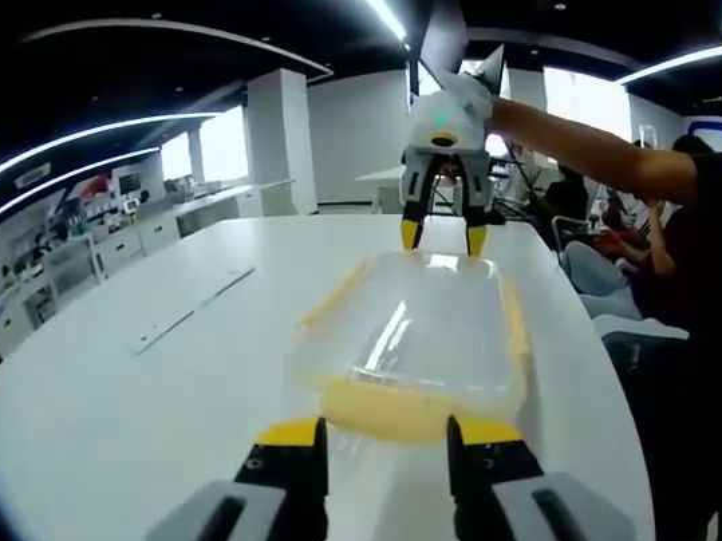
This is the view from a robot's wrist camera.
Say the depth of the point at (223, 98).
436.8 centimetres
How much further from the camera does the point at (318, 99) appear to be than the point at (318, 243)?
409.2 centimetres
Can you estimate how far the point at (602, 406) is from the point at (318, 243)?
59.9 centimetres
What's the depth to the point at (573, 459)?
12.3 centimetres
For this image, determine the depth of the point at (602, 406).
15.4 centimetres
